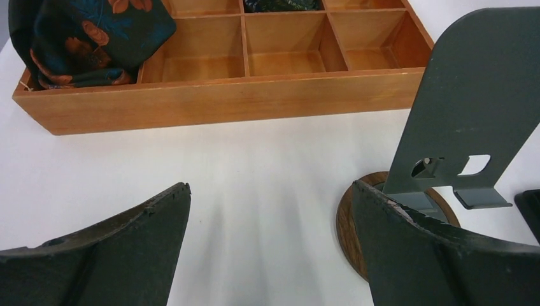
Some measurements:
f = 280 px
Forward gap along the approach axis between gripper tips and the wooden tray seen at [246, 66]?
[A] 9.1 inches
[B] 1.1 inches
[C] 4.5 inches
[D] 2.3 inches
C
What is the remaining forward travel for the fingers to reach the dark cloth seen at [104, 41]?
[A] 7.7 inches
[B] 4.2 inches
B
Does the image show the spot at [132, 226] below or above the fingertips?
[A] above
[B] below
B
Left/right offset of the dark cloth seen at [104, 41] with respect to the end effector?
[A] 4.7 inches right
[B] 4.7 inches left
B
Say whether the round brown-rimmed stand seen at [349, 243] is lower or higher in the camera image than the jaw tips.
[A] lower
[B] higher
A
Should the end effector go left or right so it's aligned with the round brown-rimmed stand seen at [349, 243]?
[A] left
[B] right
B
